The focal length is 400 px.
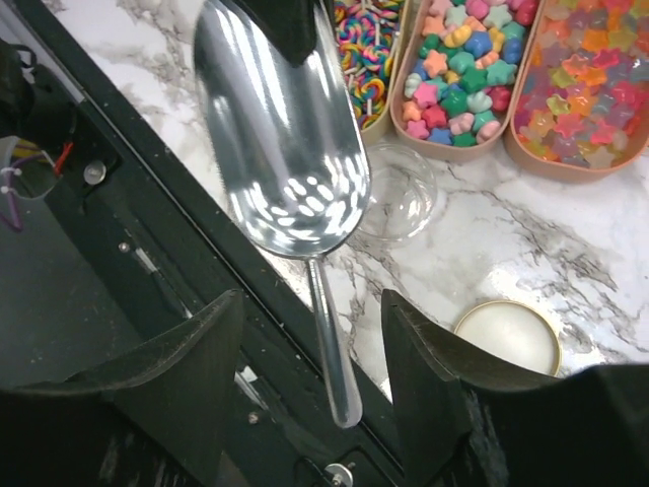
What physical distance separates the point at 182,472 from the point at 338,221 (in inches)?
3.88

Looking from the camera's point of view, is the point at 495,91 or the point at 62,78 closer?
the point at 495,91

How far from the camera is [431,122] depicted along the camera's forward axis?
0.36 metres

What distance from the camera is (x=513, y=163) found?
36.1cm

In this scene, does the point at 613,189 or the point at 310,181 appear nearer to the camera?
the point at 310,181

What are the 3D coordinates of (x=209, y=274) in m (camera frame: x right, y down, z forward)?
(-0.126, 0.031, 0.427)

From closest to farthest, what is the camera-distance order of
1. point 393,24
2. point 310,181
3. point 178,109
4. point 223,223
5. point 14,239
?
point 310,181
point 393,24
point 223,223
point 178,109
point 14,239

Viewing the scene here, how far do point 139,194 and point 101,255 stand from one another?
83mm

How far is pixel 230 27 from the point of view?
0.14 metres

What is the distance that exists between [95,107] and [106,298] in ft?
0.80

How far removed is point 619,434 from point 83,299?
0.53m

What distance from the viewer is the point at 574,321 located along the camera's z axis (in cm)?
33.4

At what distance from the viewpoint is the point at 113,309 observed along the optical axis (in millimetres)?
448

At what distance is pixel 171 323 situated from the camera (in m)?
0.42

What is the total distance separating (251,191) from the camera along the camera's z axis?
159 mm

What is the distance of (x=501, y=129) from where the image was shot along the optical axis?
1.065ft

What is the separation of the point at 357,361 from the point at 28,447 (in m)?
0.35

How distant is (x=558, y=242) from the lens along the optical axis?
344 millimetres

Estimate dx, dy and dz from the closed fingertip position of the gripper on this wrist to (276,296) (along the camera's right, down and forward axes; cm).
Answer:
(-4.6, 3.2, 25.7)

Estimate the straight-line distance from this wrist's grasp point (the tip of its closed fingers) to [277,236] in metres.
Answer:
0.03

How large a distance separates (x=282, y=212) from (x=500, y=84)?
11.16 inches

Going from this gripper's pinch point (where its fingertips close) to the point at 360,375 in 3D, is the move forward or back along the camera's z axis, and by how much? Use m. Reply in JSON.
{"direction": "forward", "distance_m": 0.225}

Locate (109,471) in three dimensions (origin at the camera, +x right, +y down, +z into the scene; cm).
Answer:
(-3.4, 3.5, 6.1)

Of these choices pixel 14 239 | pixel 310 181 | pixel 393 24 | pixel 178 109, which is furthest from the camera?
pixel 14 239

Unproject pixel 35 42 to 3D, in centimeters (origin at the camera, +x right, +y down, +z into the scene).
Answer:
(-39.6, -27.7, 53.6)

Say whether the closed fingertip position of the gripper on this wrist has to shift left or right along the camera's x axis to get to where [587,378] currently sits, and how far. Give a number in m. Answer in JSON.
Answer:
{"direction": "right", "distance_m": 0.029}

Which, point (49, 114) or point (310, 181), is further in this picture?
point (49, 114)
